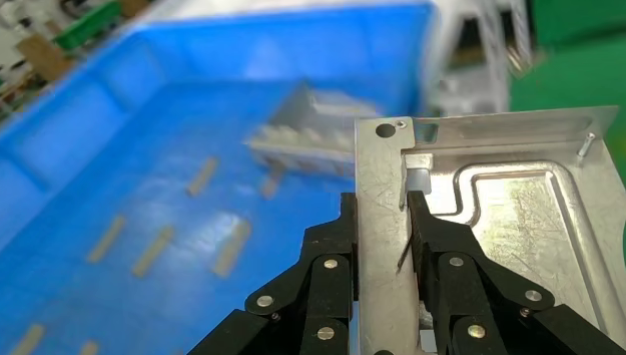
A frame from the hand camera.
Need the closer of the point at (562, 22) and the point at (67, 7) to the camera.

the point at (562, 22)

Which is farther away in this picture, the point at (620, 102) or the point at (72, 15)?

the point at (72, 15)

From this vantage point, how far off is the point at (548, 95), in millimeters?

approx. 678 millimeters

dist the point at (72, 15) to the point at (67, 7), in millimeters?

approx. 56 millimeters

